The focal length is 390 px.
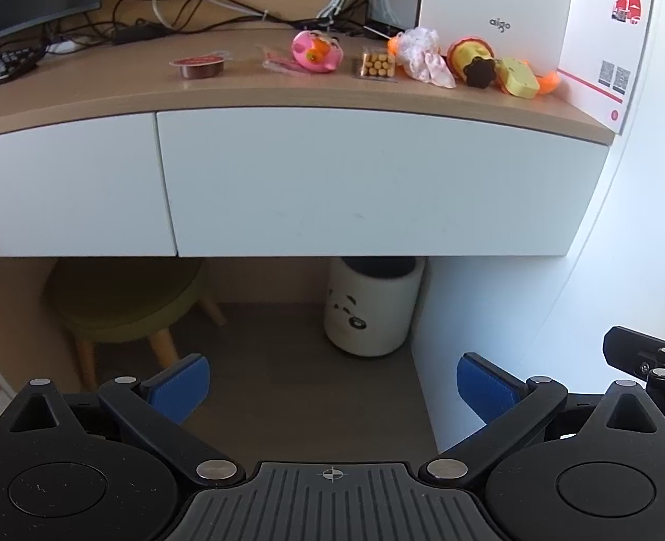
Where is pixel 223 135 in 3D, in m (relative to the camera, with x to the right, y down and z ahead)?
(-0.092, -0.113, 0.309)

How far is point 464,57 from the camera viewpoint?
34.4 cm

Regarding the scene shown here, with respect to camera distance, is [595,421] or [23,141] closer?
[595,421]

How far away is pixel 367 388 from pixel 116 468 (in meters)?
0.97

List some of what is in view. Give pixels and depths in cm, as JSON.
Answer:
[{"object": "green stool", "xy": [126, 297], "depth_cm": 72.8}, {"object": "red cup", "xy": [198, 65], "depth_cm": 30.0}, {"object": "white panda bin", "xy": [371, 305], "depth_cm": 92.4}, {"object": "pink toy", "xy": [317, 52], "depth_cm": 31.1}]

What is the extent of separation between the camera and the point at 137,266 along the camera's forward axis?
797 millimetres

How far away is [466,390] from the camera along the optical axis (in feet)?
0.40

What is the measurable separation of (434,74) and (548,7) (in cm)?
23.5

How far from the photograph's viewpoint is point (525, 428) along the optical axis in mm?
72

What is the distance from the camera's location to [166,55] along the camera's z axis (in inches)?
16.80

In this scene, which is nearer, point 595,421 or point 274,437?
point 595,421

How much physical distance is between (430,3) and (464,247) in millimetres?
284

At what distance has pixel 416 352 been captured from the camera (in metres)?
1.03

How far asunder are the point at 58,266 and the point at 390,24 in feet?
2.86

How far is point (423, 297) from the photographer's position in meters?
0.97

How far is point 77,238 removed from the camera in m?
0.36

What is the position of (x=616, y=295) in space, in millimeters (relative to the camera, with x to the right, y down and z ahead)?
(308, 29, 346)

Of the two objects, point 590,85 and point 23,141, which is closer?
point 23,141
